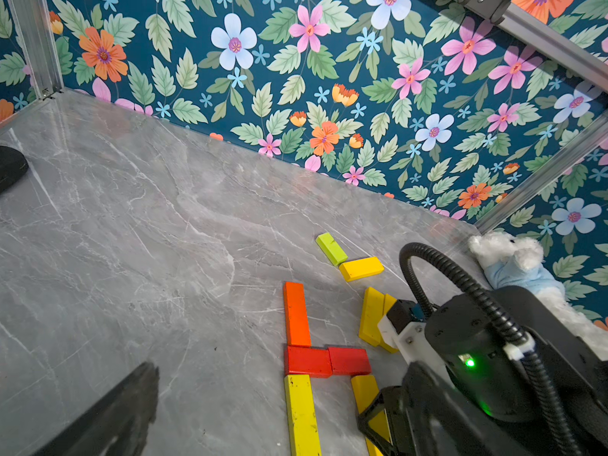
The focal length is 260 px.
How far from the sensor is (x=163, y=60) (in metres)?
0.499

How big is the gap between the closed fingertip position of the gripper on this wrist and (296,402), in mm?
232

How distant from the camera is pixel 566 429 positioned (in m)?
0.153

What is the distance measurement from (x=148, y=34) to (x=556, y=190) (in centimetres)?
103.3

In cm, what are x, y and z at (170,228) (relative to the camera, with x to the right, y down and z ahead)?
(-20.5, 0.2, 37.6)

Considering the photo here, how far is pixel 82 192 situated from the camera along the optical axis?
1.157ft

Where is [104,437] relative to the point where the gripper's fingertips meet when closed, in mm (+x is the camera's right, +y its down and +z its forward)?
(-45, 0, -33)

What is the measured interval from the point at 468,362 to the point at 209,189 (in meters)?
0.434

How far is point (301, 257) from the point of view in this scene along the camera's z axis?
17.77 inches

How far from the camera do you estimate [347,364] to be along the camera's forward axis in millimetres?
341

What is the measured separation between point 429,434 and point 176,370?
0.884 ft

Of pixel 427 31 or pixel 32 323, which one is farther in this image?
pixel 427 31

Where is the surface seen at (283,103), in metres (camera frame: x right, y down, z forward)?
(-0.049, -0.262, 0.576)

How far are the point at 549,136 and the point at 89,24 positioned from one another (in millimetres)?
1052

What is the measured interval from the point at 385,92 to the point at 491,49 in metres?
0.210

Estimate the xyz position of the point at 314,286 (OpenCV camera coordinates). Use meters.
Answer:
(0.015, 0.090, 0.422)

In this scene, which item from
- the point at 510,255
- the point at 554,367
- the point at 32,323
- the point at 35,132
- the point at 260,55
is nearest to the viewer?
the point at 554,367

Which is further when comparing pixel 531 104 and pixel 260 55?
pixel 531 104

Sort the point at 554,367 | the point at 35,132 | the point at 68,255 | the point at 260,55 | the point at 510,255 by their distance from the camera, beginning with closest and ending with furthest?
the point at 554,367, the point at 68,255, the point at 35,132, the point at 260,55, the point at 510,255

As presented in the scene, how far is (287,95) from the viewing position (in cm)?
56.6

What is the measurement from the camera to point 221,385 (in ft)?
0.909

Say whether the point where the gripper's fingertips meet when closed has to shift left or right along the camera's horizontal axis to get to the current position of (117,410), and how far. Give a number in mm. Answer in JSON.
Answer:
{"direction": "left", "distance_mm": 45}

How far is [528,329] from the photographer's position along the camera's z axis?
0.536 feet

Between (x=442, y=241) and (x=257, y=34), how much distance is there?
2.064ft

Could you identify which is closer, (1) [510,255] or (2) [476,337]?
(2) [476,337]

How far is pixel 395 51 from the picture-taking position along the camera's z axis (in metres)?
0.534

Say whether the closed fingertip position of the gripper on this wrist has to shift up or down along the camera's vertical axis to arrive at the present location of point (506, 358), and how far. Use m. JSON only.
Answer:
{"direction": "down", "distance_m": 0.025}
